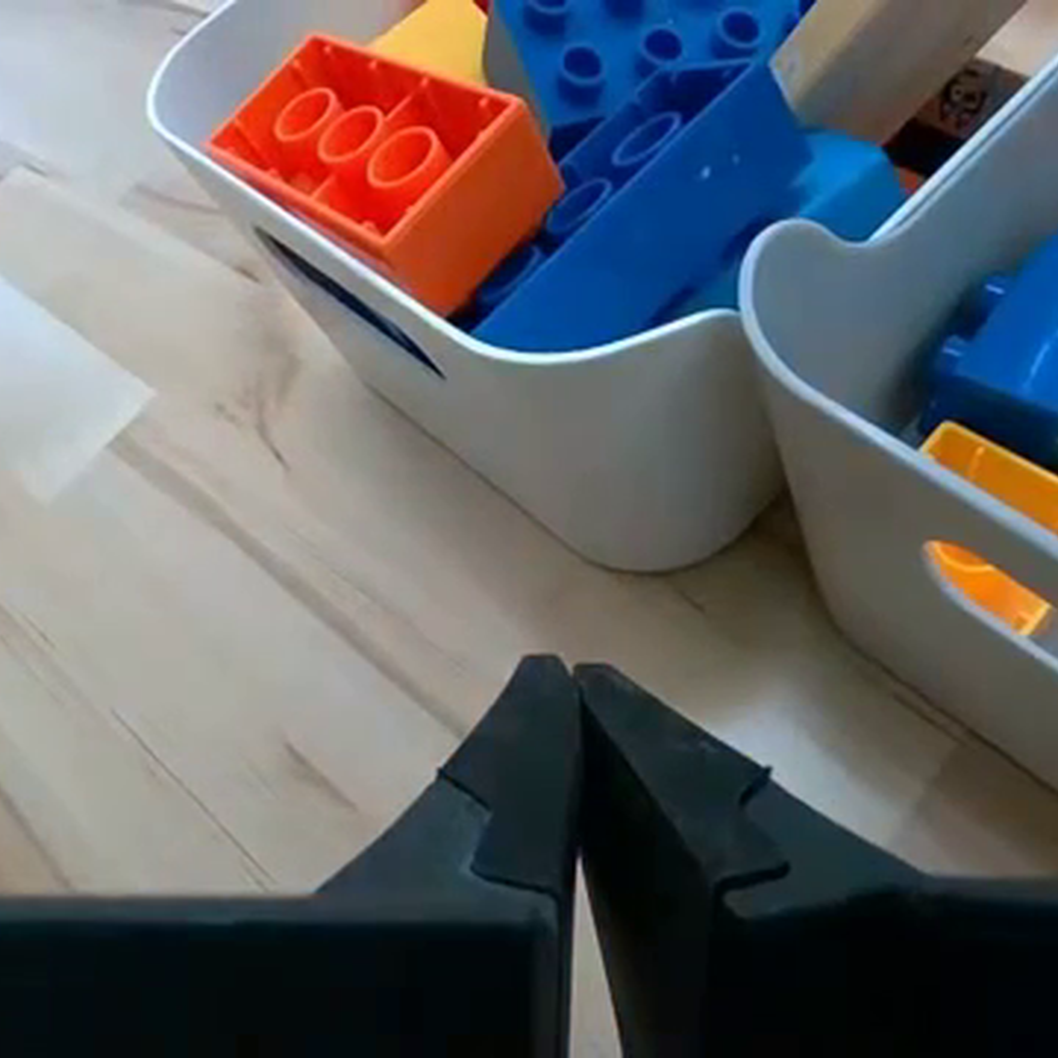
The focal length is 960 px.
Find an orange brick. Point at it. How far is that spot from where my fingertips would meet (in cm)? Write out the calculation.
Where the fingertips would meet: pixel (573, 697), depth ≈ 10.9 cm
Orange brick: pixel (389, 148), depth ≈ 15.4 cm
Forward = object depth - fingertip depth = 15.4 - 10.9 = 4.5 cm
Right of the fingertips ≈ -2.5 cm
Down from the fingertips ≈ -8.1 cm
Straight-line distance = √(forward² + right² + down²) = √(4.5² + (-2.5)² + (-8.1)²) = 9.6 cm
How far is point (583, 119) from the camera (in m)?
0.167
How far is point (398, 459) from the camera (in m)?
0.234
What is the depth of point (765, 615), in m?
0.188
